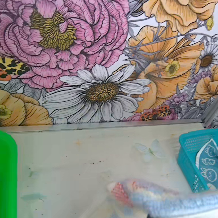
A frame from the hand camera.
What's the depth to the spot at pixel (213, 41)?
603 millimetres
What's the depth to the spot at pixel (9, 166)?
489 millimetres
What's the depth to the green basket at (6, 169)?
496 millimetres
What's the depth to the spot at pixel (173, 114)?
846 millimetres
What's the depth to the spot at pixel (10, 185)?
456 millimetres
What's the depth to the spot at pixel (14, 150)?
512 millimetres
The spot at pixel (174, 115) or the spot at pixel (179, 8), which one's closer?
the spot at pixel (179, 8)
